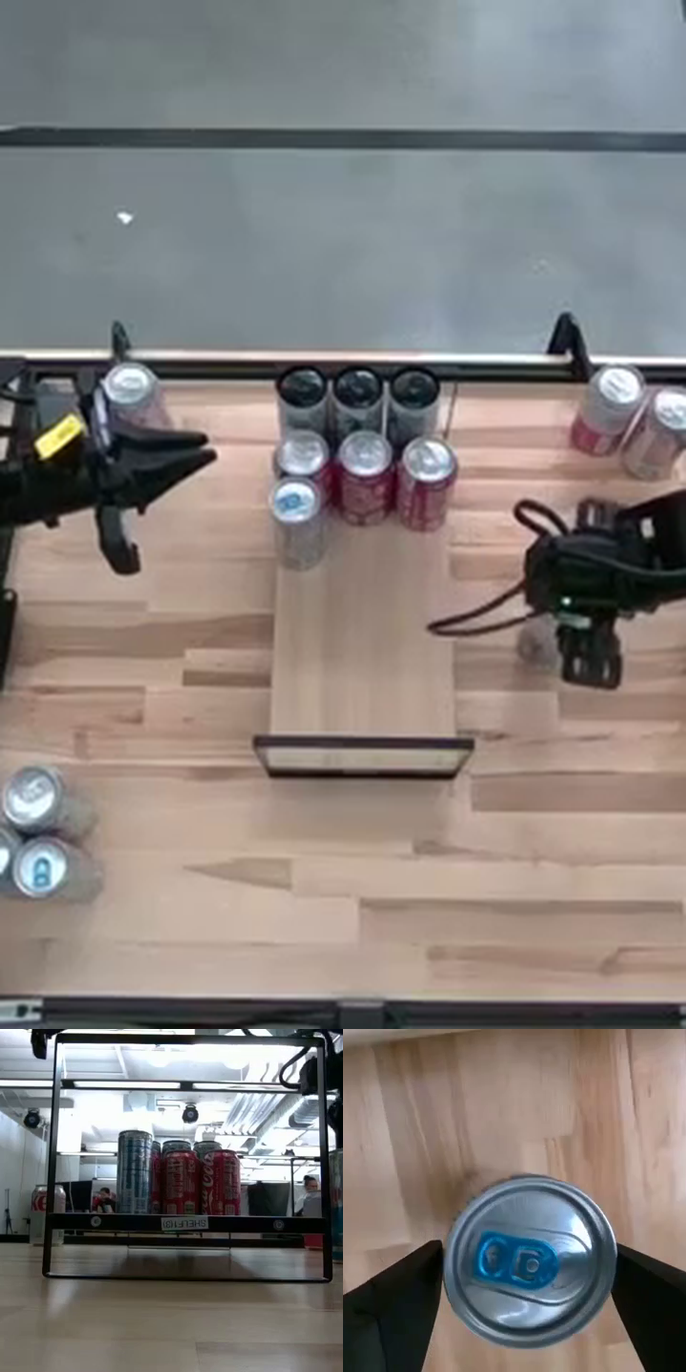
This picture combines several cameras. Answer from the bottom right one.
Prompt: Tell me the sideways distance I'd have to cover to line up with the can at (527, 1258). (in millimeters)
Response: 3 mm to the left

